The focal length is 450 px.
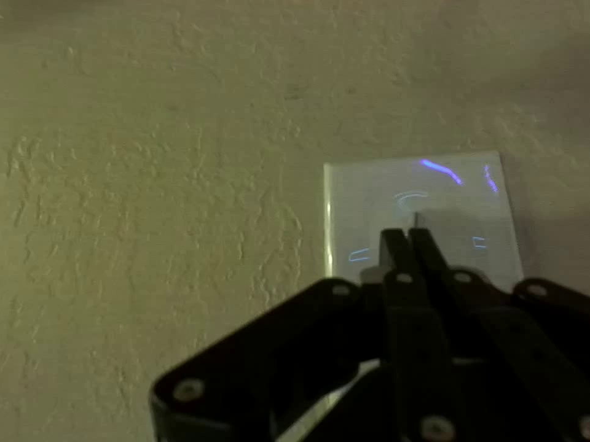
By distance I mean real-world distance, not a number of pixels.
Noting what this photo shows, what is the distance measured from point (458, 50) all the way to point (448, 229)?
96mm

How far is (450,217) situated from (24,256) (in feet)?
0.672

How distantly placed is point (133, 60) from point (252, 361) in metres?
0.226

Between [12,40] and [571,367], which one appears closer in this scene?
[571,367]

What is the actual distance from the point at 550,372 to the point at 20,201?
0.253 meters

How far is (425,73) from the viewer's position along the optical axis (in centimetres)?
22.2

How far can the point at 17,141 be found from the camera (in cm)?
26.0

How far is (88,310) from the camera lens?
8.42 inches

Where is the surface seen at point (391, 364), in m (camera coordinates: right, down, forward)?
(0.018, 0.028, 0.085)

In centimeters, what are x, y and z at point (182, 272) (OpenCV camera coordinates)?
(-5.1, 2.4, 21.1)

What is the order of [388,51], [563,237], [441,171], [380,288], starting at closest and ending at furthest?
[380,288]
[563,237]
[441,171]
[388,51]

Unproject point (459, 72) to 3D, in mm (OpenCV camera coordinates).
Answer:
(82, -74, 219)

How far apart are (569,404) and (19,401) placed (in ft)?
0.715

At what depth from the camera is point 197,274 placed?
209 mm

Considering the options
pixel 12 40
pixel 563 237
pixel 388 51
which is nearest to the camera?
pixel 563 237

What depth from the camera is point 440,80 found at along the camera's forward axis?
0.220 meters

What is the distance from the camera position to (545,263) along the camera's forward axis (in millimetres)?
179

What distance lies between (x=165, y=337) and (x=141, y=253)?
0.043 m

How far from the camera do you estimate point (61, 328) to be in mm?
214

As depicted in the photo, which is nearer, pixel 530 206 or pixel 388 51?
pixel 530 206

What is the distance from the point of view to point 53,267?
0.741ft

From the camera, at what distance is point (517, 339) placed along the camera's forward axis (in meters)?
0.090

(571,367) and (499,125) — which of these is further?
(499,125)
